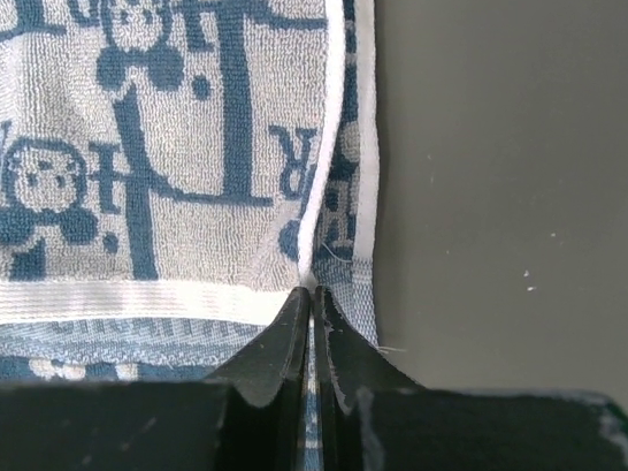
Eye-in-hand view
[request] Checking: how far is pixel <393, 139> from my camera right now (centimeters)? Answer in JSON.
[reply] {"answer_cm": 14.5}
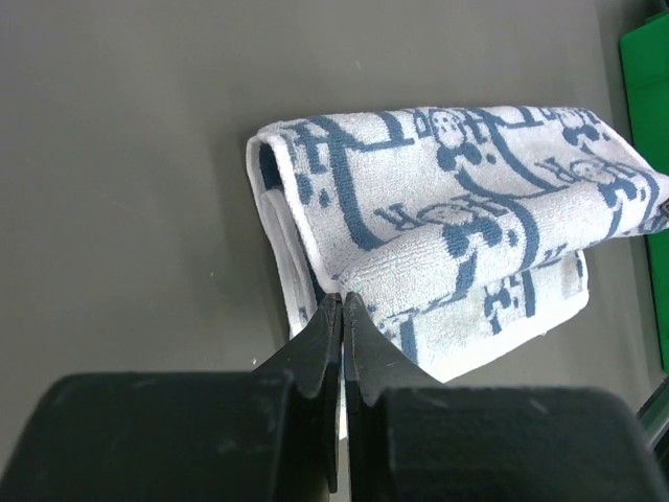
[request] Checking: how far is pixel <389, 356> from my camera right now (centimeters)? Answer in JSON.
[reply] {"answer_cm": 8.9}
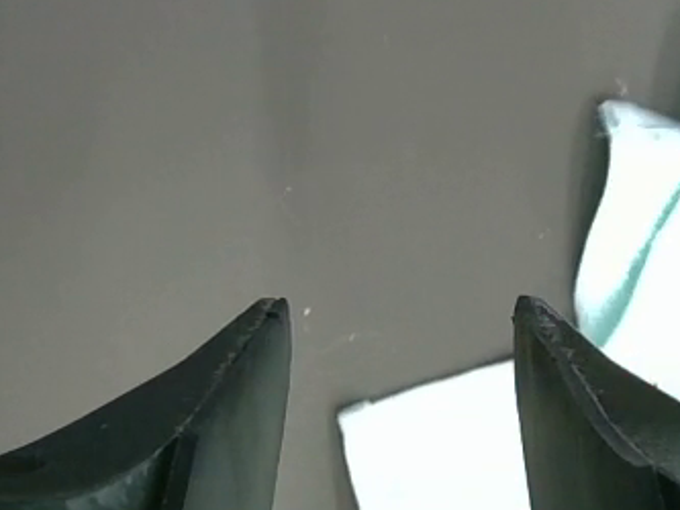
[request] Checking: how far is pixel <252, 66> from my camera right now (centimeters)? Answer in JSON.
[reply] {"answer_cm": 25.8}
